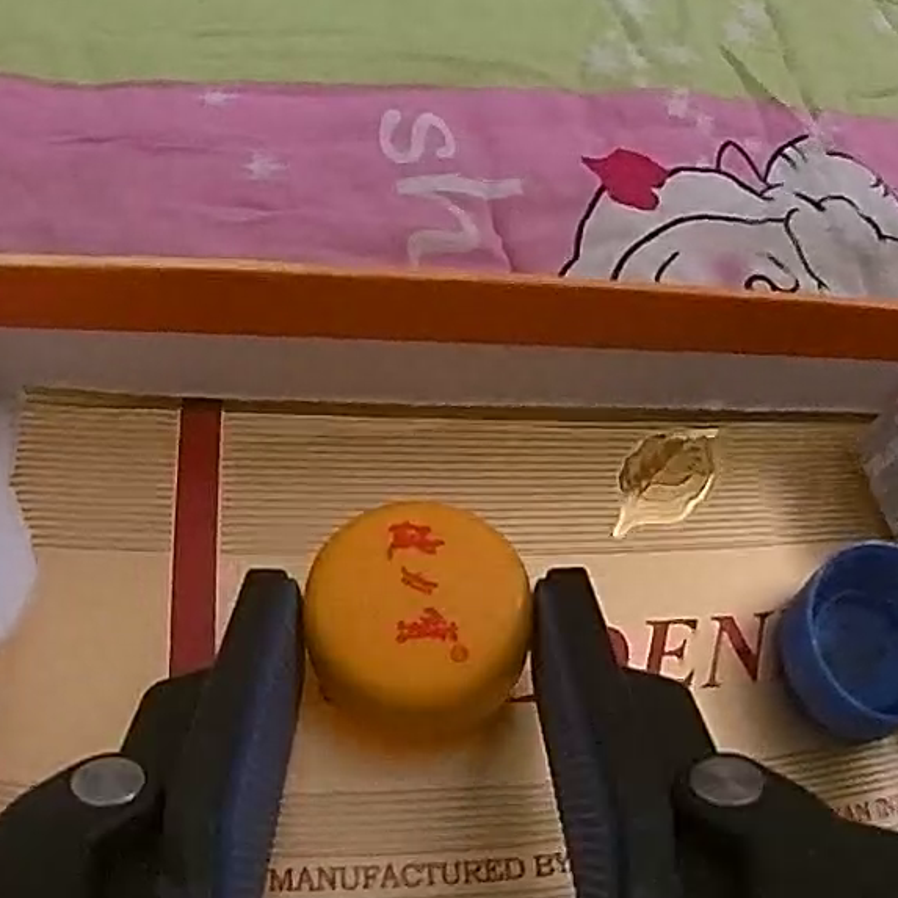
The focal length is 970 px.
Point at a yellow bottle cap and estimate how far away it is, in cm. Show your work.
Location: (411, 601)
Edges: (416, 502), (416, 737)
Apparent size = 737 - 502 = 235 px
Actual size ~ 3.1 cm
Depth = focal length * actual size / apparent size = 970 * 3.1 / 235 = 12.8 cm
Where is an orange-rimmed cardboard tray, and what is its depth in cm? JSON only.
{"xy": [184, 425], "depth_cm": 14.3}
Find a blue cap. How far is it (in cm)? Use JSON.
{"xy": [872, 637], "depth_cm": 13.7}
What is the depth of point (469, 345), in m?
0.139
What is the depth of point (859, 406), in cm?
16.2
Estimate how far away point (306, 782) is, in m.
0.116
